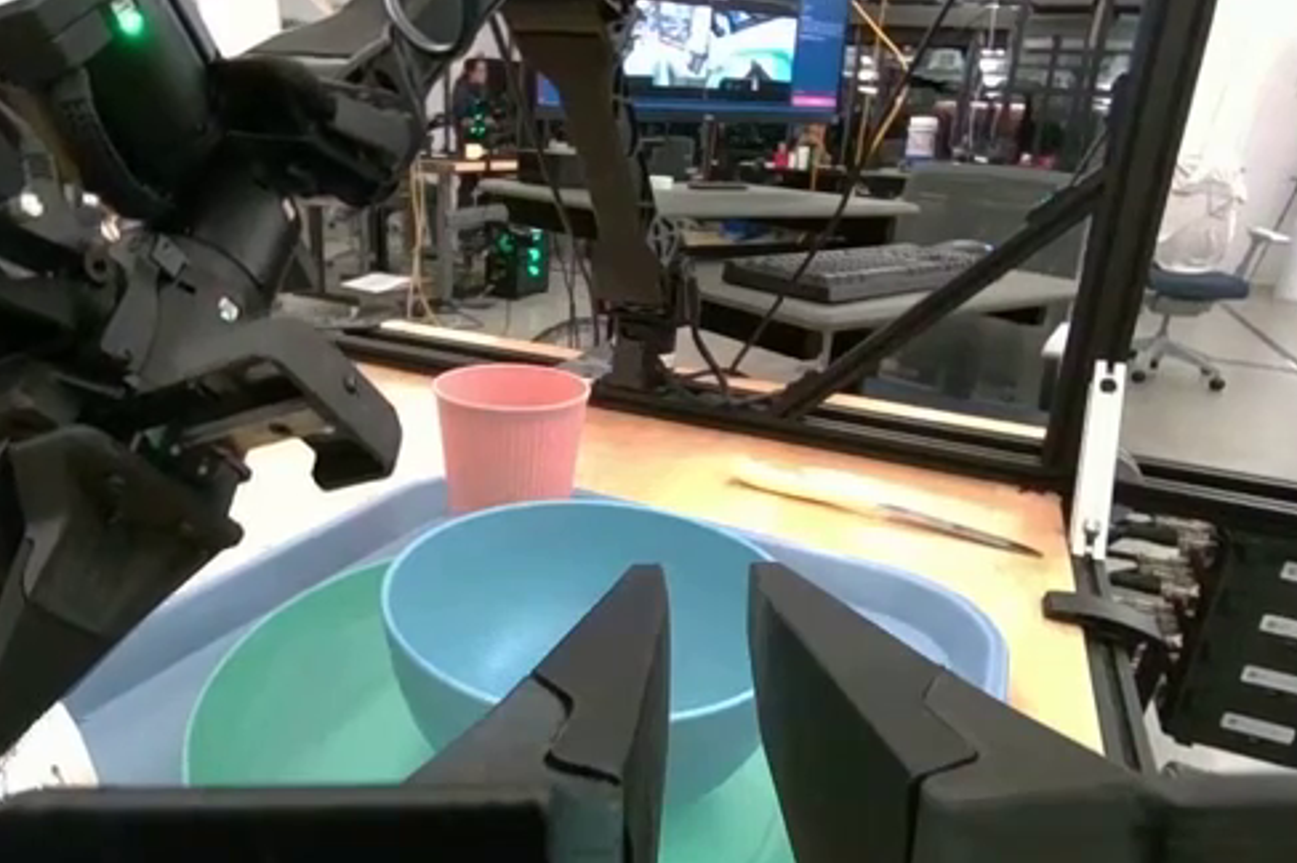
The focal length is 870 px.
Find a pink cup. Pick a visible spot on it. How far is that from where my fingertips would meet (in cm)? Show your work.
Where the fingertips would meet: pixel (699, 593), depth: about 11.0 cm
Pink cup: pixel (510, 427), depth: about 42.5 cm
Forward = object depth - fingertip depth = 42.5 - 11.0 = 31.5 cm
Right of the fingertips: about -6.4 cm
Down from the fingertips: about -2.6 cm
Distance = sqrt(forward^2 + right^2 + down^2) = sqrt(31.5^2 + (-6.4)^2 + (-2.6)^2) = 32.2 cm
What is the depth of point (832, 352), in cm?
95.0
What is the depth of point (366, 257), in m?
5.340
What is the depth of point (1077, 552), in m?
0.565
